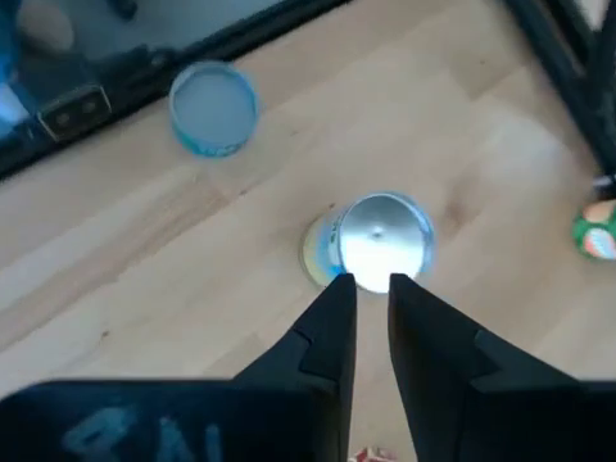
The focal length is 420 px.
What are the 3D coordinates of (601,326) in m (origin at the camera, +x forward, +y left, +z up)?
(0.429, -0.315, -0.103)

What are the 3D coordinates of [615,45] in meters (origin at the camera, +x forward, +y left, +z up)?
(0.381, -0.295, 0.178)

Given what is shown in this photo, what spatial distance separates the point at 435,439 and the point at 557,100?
49.0 centimetres

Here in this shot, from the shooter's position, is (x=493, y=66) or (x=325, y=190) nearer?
(x=325, y=190)

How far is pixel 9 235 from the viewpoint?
0.29m

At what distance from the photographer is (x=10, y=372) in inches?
11.07

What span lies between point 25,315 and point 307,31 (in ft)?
1.04

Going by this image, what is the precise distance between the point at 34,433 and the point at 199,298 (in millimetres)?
292

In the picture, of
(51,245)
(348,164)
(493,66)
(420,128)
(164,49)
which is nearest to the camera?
(51,245)

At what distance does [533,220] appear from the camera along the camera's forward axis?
1.374ft

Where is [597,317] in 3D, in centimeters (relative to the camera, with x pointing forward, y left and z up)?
(42.9, -31.1, -9.3)

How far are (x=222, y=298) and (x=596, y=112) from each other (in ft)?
1.42

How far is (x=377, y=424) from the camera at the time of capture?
348mm

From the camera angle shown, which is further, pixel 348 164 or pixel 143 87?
pixel 348 164

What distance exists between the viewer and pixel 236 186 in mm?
338

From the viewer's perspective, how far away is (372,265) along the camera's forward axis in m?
0.26

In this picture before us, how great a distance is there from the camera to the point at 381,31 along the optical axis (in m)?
0.39

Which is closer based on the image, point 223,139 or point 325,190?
point 223,139

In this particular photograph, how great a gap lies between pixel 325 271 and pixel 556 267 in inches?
10.62

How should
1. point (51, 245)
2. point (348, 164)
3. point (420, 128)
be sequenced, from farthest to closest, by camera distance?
point (420, 128), point (348, 164), point (51, 245)

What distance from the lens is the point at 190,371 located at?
12.28 inches

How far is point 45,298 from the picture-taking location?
292 mm

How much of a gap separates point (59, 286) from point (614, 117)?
54.5 cm
